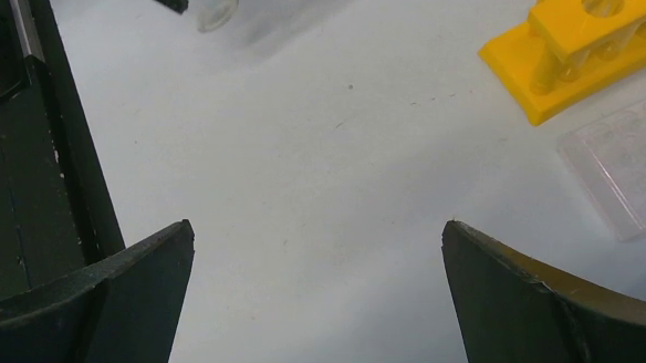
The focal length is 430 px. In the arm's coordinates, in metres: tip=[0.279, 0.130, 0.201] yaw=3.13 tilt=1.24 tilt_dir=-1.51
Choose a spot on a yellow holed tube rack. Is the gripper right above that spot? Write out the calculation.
Yellow holed tube rack: at (566, 52)
Going straight down, the gripper lands at: (377, 288)
Offset right in the image ≈ 0.126 m
Offset up in the image ≈ 0.118 m
Image right, in the arm's axes = (cos(yaw), sin(yaw)) = (cos(3.13), sin(3.13)) = (-1.000, 0.012)
Image up, in the arm's axes = (-sin(yaw), cos(yaw)) = (-0.012, -1.000)
Move = offset right · image right + offset up · image up = 0.126 · (-1.000, 0.012) + 0.118 · (-0.012, -1.000) = (-0.127, -0.116) m
Target = tip + move = (0.279, 0.130) + (-0.127, -0.116) = (0.152, 0.014) m
Distance to move = √((-0.127)² + (-0.116)²) = 0.172 m
Lined up (within 0.02 m)? 0.172 ≥ 0.02, so no
